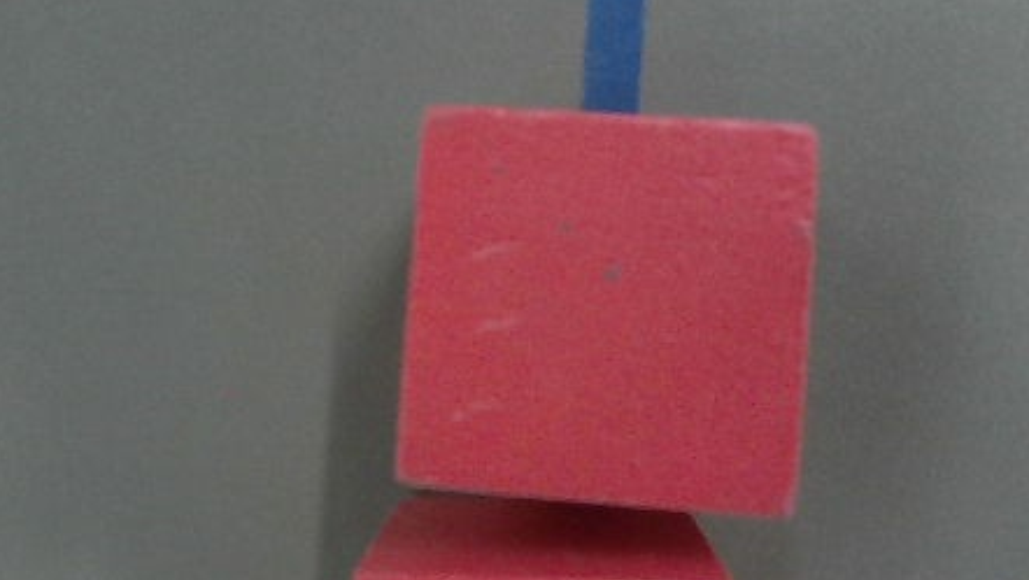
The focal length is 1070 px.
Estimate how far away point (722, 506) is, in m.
0.135
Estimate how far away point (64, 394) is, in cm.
19.4
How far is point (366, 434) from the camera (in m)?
0.189
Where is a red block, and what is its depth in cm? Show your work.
Position in the image: (615, 264)
Endpoints: (410, 295), (807, 322)
Apparent span = sqrt((807 - 410)**2 + (322 - 295)**2) = 398 px
True span ~ 5.0 cm
Distance from the camera = focal length * true span / apparent span = 1070 * 5.0 / 398 = 13.4 cm
